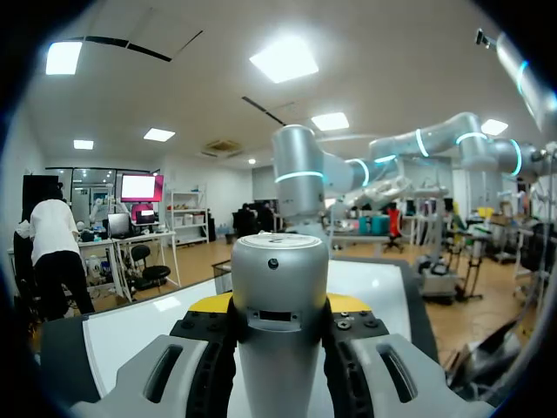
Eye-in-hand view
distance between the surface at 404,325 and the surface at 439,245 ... 2.09 m
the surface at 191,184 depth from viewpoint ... 4.85 m
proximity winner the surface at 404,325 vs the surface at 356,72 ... the surface at 404,325
